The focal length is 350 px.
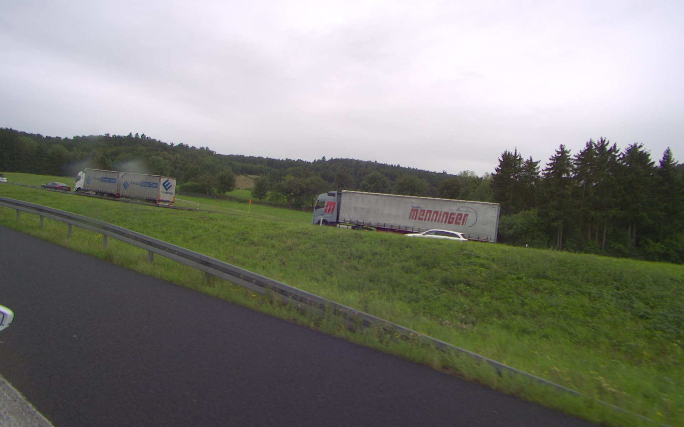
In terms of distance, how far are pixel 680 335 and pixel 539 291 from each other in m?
2.40

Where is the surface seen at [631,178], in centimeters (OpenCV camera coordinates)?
(4037, -608, 4935)

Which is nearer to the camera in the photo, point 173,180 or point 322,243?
point 322,243

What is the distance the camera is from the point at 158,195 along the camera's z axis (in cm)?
4672

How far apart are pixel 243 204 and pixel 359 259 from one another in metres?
67.8

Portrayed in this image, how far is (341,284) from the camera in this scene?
861 centimetres

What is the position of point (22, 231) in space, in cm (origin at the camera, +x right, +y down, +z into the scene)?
(-970, 24, 1064)

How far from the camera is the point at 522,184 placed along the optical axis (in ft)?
200

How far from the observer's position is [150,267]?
7504 millimetres

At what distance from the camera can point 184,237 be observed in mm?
12651

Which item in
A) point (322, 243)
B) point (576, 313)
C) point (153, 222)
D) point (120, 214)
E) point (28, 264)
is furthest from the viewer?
point (120, 214)

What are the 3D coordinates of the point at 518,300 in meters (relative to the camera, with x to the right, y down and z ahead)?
(3.88, 1.65, 7.80)

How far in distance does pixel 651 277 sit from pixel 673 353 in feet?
9.27

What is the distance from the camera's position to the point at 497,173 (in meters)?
64.4

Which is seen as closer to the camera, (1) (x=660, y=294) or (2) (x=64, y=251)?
(1) (x=660, y=294)

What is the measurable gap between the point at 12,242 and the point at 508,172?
65.1m

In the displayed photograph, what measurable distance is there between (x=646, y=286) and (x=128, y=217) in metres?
18.7

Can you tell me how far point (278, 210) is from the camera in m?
69.9

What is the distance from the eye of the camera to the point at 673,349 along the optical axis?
5.99 m

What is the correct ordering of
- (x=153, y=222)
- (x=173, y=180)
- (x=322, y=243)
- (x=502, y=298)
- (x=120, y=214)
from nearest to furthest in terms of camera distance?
(x=502, y=298) < (x=322, y=243) < (x=153, y=222) < (x=120, y=214) < (x=173, y=180)

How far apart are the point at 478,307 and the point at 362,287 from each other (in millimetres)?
2588

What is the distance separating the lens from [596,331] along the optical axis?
652 cm

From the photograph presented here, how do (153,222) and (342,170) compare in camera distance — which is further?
(342,170)
